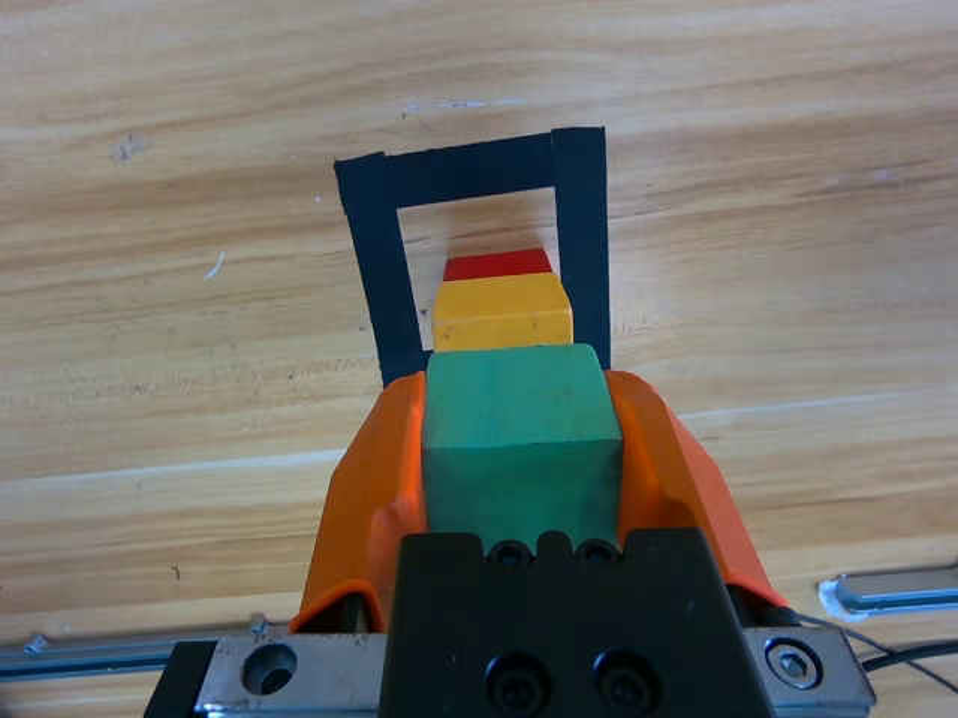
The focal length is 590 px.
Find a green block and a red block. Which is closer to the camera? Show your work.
Green block: pixel (520, 427), depth: about 12.0 cm
Red block: pixel (527, 261), depth: about 22.5 cm
Compare the depths: 12.0 < 22.5
Answer: green block
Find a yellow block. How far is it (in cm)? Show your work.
Pixel: (520, 310)
Endpoints: (433, 316), (569, 307)
Span in pixels = sqrt((569 - 433)^2 + (316 - 307)^2) = 136 px
Real span: about 3.9 cm
Depth = focal length * real span / span in pixels = 590 * 3.9 / 136 = 16.9 cm
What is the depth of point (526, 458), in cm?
11.8
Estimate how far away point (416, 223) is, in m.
0.23
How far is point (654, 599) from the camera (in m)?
0.07
